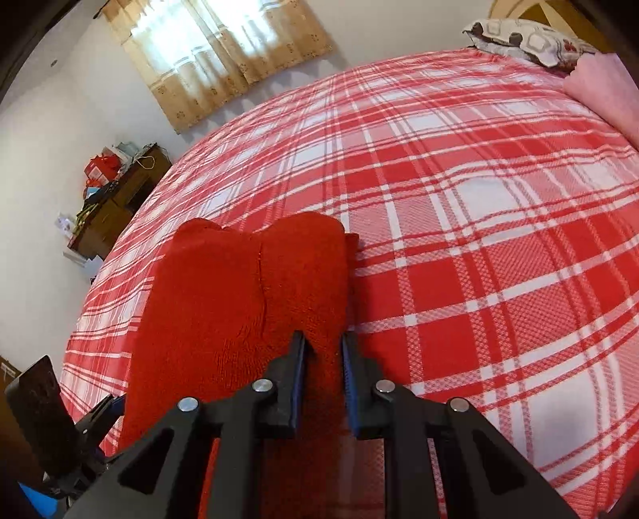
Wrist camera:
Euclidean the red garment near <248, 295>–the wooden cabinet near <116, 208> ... 199.2 cm.
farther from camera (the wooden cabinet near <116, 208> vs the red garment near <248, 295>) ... The wooden cabinet.
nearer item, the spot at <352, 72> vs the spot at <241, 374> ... The spot at <241, 374>.
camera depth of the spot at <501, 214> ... 14.1 cm.
